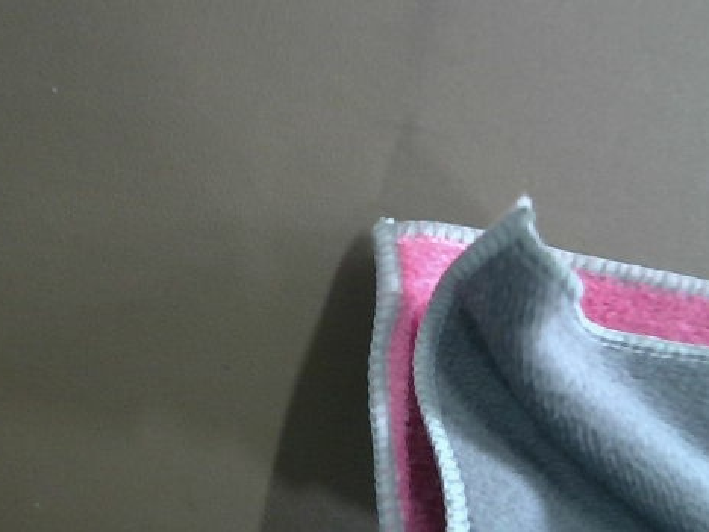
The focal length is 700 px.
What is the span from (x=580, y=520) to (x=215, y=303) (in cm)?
11.7

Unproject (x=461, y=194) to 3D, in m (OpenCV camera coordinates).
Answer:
(0.031, -0.021, 0.202)

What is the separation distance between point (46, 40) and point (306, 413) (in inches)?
4.77

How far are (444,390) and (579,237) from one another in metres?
0.063

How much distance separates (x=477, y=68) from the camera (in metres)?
0.199

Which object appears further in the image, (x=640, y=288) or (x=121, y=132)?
(x=640, y=288)

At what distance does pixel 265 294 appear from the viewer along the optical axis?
0.652ft

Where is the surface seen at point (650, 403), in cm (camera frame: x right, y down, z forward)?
(8.9, 4.1, 20.7)

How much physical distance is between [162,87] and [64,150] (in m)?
0.031

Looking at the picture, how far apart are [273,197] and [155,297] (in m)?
0.042

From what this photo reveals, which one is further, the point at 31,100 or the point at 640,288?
the point at 640,288

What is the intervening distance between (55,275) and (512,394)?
0.417 feet

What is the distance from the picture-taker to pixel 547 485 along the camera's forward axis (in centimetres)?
19.1

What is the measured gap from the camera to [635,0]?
0.203 m

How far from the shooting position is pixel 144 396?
197 millimetres

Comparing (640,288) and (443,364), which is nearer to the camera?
(443,364)

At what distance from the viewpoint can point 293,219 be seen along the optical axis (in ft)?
0.649

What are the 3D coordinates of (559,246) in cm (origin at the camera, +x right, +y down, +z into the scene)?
(6.1, -0.6, 20.7)

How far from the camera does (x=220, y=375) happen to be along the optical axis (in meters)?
0.199

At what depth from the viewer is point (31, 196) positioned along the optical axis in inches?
7.45

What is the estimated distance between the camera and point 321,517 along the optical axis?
0.676ft
